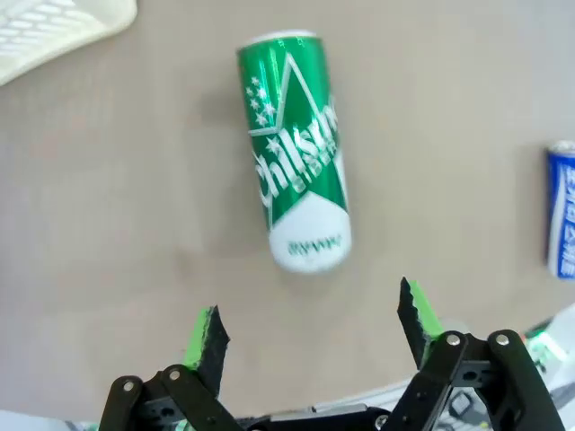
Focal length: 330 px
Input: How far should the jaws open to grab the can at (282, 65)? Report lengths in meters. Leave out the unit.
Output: 0.047
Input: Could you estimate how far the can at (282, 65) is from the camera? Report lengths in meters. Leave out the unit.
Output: 0.152
